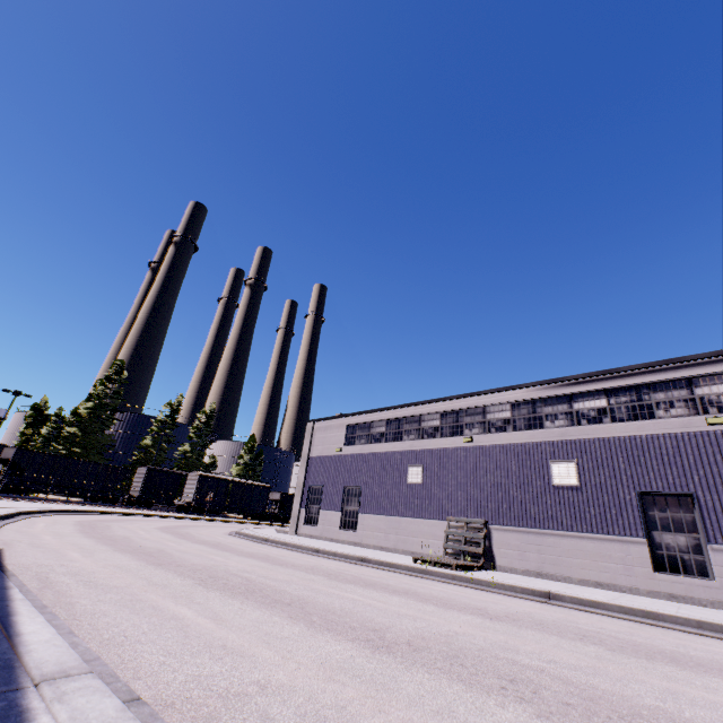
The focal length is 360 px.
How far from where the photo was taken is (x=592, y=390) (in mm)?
15000

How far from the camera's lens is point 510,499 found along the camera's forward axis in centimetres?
1560

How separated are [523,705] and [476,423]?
15295 mm

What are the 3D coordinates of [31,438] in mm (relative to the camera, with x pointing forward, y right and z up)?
(52406, -47903, -11218)

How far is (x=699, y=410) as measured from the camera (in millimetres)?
12531

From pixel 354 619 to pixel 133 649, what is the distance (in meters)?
3.34

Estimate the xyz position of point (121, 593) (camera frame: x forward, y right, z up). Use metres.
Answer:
(5.82, -3.87, -3.74)

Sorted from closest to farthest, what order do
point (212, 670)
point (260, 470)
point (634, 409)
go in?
point (212, 670) → point (634, 409) → point (260, 470)

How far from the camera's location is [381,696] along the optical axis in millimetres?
3328

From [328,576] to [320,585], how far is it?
1.69 metres

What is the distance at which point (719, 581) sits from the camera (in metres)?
10.7

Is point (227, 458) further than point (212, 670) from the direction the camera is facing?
Yes

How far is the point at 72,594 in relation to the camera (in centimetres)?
544

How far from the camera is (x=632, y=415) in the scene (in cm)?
1383

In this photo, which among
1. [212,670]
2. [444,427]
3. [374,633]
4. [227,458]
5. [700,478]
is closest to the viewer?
[212,670]

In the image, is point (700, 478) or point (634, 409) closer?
point (700, 478)

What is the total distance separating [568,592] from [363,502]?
483 inches

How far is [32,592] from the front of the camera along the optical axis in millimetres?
5047

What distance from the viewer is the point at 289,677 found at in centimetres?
351

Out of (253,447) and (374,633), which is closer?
(374,633)

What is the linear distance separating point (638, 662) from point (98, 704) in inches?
273

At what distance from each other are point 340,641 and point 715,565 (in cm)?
1278

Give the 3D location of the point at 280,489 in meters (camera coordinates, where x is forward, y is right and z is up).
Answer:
(73.00, -16.31, -25.89)
